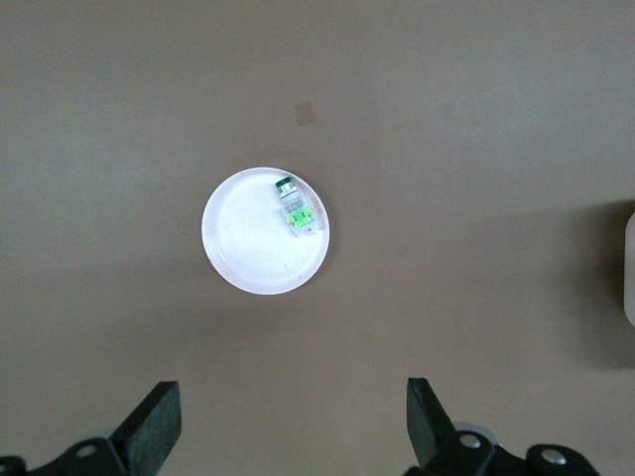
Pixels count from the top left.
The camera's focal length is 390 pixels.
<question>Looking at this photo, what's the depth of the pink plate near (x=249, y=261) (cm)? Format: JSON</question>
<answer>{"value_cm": 57.3}</answer>
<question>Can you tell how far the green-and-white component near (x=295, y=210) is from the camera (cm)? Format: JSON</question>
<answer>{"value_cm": 53.3}</answer>
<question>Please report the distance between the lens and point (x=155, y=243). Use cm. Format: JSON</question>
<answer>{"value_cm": 57.9}</answer>
